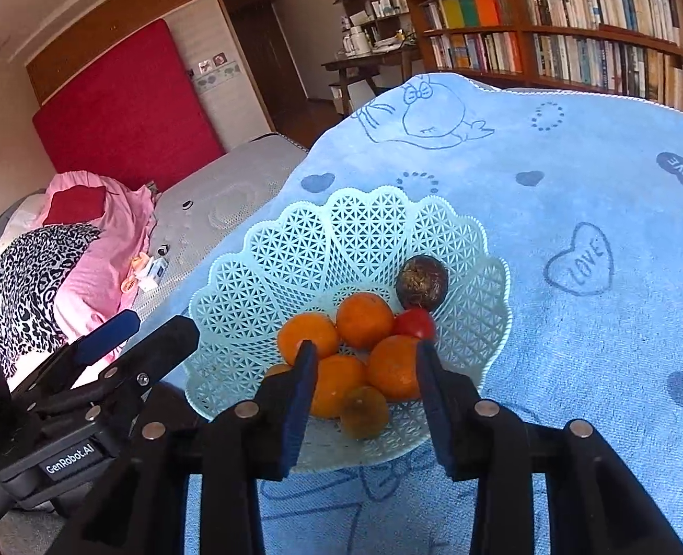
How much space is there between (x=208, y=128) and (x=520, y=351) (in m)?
3.388

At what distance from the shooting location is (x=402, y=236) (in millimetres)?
254

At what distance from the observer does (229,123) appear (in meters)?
3.131

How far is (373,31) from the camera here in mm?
2009

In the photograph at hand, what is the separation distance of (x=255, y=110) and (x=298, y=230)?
356.7cm

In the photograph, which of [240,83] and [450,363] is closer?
[450,363]

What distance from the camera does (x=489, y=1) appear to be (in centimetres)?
101.9

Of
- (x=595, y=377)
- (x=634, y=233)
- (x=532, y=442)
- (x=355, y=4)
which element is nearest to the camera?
(x=532, y=442)

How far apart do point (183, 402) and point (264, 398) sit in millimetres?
180

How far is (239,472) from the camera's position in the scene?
2.30 inches

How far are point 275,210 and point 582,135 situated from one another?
1.299ft

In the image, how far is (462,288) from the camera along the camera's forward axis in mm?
203

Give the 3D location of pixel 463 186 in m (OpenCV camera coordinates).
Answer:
(0.126, -0.094, 0.307)

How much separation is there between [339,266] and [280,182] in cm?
125.9

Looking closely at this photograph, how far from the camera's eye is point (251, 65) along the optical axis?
14.465 feet

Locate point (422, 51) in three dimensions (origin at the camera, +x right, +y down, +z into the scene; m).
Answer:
(0.487, -1.427, 1.626)

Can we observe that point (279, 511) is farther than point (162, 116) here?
No

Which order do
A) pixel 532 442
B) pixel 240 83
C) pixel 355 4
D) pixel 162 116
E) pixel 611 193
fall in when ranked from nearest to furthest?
pixel 532 442 < pixel 611 193 < pixel 355 4 < pixel 162 116 < pixel 240 83

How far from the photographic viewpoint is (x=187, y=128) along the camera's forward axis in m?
2.706

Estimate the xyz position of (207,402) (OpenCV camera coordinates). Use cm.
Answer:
(-8.2, 7.6, 17.3)

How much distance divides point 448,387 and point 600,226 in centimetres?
23.9

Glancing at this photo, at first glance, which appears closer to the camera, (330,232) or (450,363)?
(450,363)

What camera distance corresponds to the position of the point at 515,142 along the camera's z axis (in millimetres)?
341
